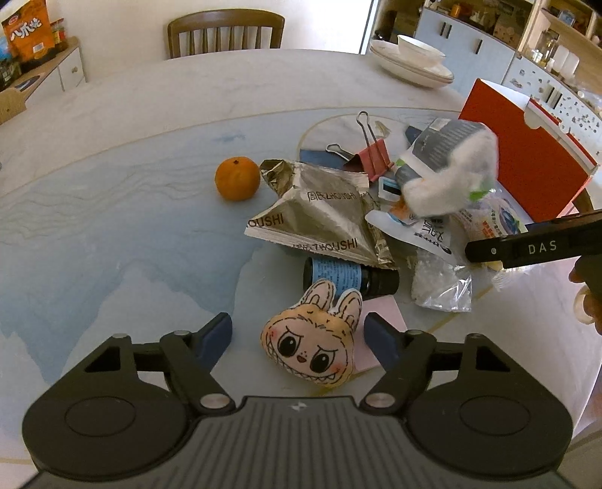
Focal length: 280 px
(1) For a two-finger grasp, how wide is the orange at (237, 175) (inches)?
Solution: 1.4 inches
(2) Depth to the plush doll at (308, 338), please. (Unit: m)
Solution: 0.139 metres
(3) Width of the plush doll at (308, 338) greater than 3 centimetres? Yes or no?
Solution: yes
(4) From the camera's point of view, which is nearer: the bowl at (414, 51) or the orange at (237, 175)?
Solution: the orange
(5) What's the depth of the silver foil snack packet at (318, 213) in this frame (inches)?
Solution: 6.8 inches
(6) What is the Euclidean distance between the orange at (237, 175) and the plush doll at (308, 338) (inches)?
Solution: 5.1 inches
